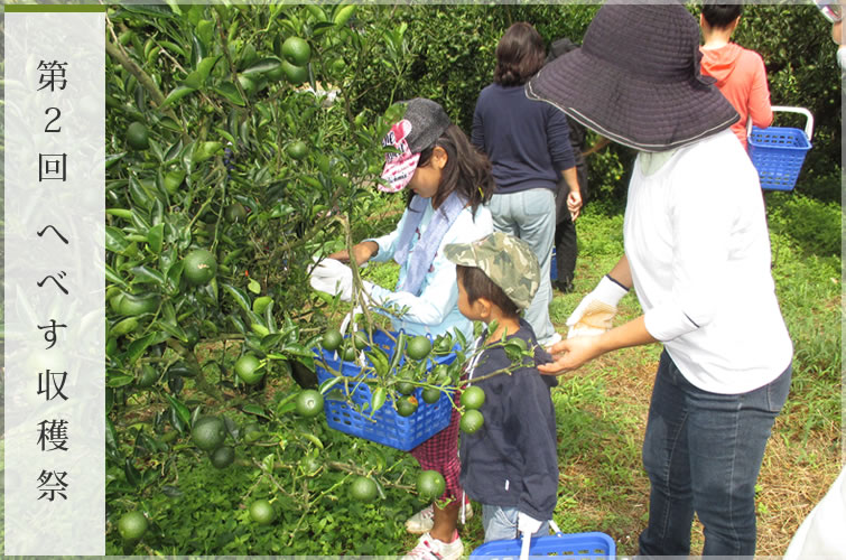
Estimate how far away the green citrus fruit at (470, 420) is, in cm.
154.1
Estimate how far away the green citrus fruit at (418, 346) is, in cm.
155.2
